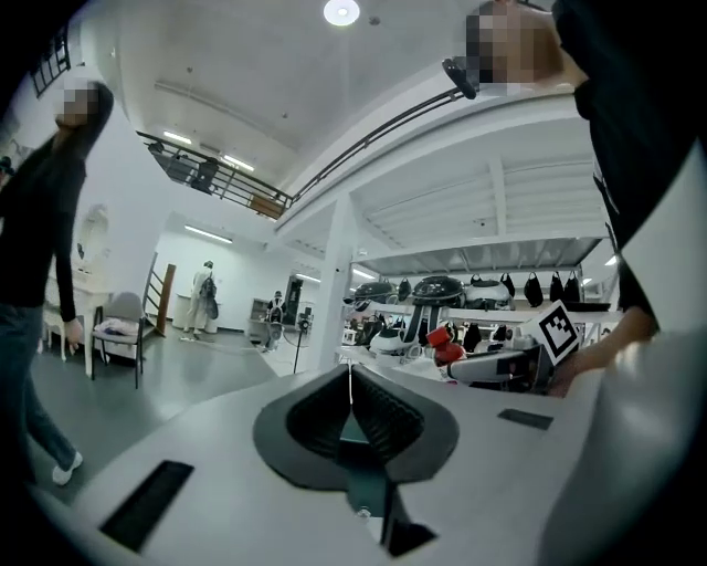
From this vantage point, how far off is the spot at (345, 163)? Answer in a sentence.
The camera is 1.84m from the spot at (345, 163).
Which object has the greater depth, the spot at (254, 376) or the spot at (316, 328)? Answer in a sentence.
I'd go with the spot at (254, 376).
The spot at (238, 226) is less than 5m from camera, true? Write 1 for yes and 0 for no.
1
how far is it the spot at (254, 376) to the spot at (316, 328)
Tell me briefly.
1.38m
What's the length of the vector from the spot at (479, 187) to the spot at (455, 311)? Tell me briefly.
Around 1.69m.
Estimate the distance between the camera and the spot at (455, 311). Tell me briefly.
About 0.86m.
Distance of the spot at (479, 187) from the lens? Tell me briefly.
Close to 1.50m.
